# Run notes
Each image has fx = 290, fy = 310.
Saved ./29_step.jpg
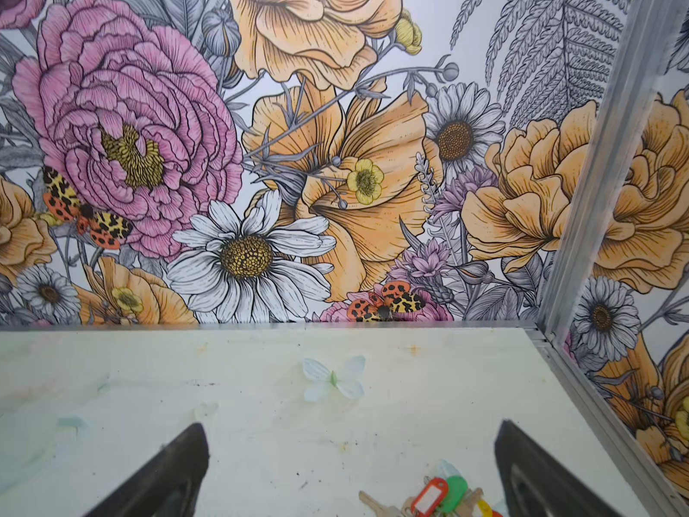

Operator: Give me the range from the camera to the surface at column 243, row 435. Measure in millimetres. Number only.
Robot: 374
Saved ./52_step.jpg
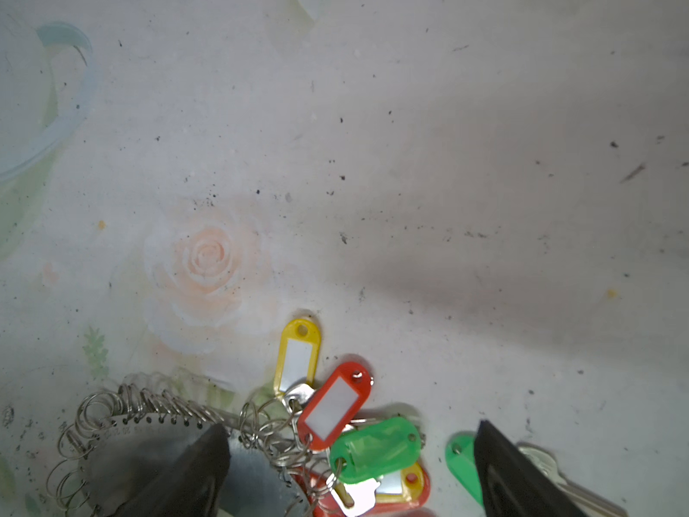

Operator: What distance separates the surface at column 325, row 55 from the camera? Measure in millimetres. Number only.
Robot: 164
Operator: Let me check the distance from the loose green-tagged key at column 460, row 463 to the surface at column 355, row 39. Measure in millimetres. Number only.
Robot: 213
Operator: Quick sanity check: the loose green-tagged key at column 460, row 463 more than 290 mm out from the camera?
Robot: No.
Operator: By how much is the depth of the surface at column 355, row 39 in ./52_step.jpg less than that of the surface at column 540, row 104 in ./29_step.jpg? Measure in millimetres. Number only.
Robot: 250
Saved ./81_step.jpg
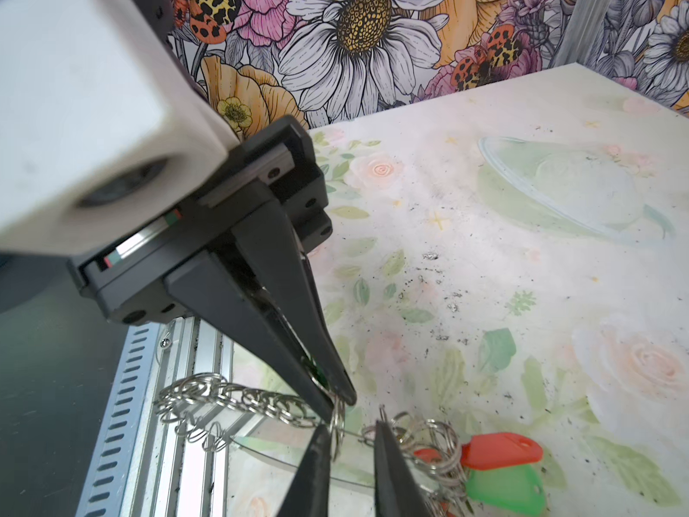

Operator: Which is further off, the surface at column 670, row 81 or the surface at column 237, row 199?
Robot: surface at column 670, row 81
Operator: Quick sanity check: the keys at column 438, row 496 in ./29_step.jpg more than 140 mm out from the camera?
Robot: Yes.
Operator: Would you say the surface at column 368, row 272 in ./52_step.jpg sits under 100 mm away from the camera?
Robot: No.
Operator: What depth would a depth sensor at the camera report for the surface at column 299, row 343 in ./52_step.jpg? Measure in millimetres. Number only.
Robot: 162
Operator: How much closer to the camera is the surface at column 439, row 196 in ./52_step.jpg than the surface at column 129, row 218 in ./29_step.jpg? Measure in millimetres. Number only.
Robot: 385
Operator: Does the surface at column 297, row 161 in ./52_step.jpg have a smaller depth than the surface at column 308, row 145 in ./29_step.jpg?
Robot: Yes.
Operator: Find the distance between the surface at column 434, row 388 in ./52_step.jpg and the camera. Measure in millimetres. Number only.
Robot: 147
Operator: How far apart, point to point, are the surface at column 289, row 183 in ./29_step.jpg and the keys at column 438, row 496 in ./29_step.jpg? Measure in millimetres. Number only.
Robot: 441
